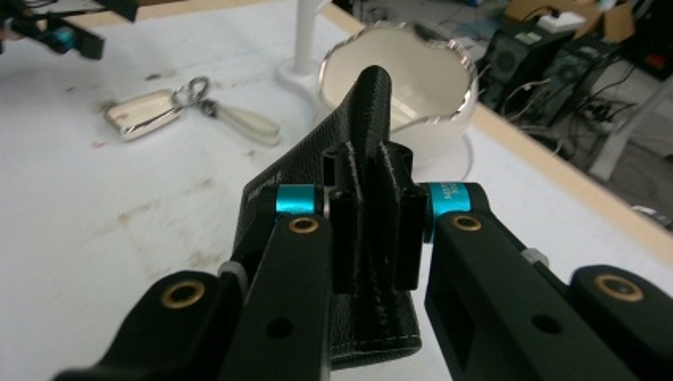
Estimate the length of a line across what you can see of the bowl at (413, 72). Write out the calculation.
Physical span ≈ 13.3 cm
Opposite edges: (334, 47), (468, 120)
Span in pixels = sqrt((468 - 334)^2 + (120 - 47)^2) = 153 px
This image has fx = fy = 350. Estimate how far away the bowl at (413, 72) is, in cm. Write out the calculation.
Depth = focal length * physical span / span in pixels = 350 * 13.3 / 153 = 30.4 cm
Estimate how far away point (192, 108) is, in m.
0.358
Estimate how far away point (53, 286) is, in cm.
22.4
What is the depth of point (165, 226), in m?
0.264
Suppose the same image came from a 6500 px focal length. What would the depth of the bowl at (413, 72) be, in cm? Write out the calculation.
Depth = focal length * physical span / span in pixels = 6500 * 13.3 / 153 = 565.0 cm
